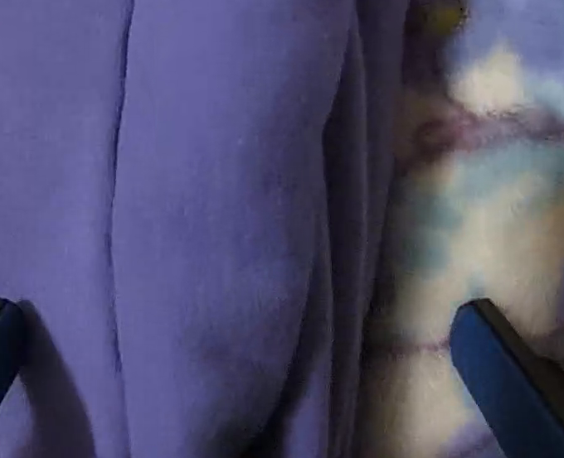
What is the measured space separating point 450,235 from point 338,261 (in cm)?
3.0

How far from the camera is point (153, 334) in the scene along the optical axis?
0.086 meters

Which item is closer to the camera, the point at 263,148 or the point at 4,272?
the point at 263,148

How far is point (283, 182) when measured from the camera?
3.24 inches

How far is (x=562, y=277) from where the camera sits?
95 mm

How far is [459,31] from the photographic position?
113 millimetres

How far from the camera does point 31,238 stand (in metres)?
0.103

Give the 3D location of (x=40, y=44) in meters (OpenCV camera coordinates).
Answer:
(-0.054, -0.041, 0.100)

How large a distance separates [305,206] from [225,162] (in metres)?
0.016

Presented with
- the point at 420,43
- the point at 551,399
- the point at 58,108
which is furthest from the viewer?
the point at 420,43

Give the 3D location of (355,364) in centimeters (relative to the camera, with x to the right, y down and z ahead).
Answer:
(1.6, 2.9, 10.5)

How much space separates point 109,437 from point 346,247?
6.3 centimetres

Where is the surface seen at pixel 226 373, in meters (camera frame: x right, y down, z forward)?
(-0.009, 0.025, 0.085)

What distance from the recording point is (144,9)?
87mm

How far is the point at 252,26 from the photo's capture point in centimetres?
7.9

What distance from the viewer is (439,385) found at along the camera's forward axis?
4.21 inches

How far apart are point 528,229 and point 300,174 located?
0.053 m

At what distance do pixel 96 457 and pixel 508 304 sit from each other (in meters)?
0.093

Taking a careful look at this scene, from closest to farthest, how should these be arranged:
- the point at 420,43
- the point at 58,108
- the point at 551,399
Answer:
the point at 551,399, the point at 58,108, the point at 420,43

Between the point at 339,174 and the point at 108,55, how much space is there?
0.052 meters

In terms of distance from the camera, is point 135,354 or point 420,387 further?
point 420,387

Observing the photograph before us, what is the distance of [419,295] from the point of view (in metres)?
0.113
